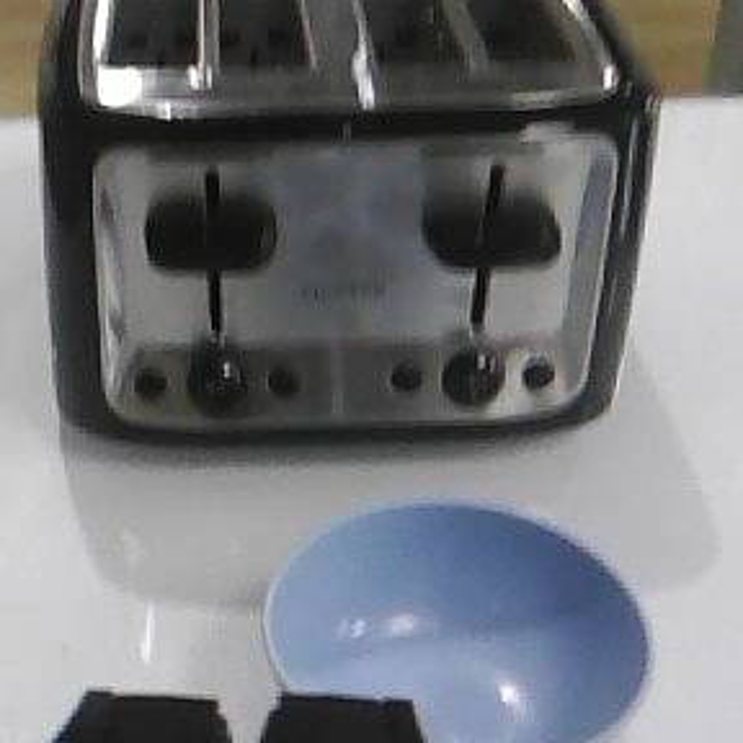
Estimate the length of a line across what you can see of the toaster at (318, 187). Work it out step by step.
Physical size ≈ 24.5 cm
Edges: (45, 187), (646, 187)
Apparent size = 646 - 45 = 601 px
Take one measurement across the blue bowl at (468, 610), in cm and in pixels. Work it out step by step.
Physical size ≈ 12.9 cm
Edges: (305, 546), (623, 718)
Apparent size = √((623 - 305)² + (718 - 546)²) = 362 px
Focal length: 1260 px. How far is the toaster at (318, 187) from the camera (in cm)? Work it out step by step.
Distance from the camera = focal length · physical size / apparent size = 1260 · 24.5 / 601 = 51.4 cm
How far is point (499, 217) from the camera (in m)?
0.523
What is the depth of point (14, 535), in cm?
56.2
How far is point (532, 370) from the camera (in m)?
0.570
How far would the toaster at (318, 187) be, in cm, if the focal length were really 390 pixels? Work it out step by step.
Distance from the camera = focal length · physical size / apparent size = 390 · 24.5 / 601 = 15.9 cm
